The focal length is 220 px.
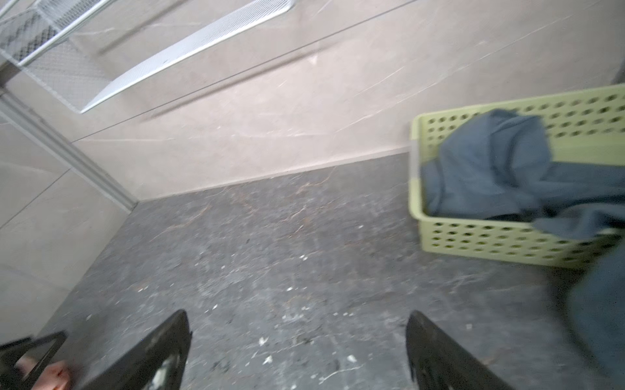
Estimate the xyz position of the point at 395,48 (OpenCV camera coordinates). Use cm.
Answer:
(15.4, -22.2, 35.3)

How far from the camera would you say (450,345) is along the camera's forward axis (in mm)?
69

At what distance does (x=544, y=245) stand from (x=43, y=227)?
3.287 feet

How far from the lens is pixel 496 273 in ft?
0.86

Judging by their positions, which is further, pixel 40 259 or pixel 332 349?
pixel 40 259

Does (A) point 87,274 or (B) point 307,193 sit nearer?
(B) point 307,193

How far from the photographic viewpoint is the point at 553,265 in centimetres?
24.6

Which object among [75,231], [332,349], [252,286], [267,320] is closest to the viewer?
[332,349]

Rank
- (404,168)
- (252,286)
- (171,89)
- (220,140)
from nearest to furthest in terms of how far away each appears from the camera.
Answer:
(252,286)
(404,168)
(171,89)
(220,140)

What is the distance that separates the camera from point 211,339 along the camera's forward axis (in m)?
0.34

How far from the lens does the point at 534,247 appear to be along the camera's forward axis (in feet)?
0.77

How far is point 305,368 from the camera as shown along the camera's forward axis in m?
0.27

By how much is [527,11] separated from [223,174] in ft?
2.11

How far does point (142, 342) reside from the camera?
2.89 inches

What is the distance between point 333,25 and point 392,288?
38.0 cm

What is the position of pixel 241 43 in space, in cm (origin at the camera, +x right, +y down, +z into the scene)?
(-10.2, -25.0, 38.4)

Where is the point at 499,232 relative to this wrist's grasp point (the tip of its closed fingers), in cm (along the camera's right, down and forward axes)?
(21.3, -1.3, 13.7)

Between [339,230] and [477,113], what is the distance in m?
0.28

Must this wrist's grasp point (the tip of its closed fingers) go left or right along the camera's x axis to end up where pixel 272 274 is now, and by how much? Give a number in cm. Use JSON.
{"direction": "left", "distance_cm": 4.6}

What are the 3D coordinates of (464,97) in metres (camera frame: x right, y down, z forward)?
(0.294, -0.163, 0.388)

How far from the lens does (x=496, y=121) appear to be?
1.012ft

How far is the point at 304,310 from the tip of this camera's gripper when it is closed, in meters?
0.25

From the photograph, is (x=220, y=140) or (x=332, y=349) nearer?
(x=332, y=349)

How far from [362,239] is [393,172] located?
0.15m

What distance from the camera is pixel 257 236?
0.44 m

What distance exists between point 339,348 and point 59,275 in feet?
2.53

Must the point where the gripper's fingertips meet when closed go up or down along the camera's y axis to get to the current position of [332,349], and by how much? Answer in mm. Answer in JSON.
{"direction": "down", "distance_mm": 132}
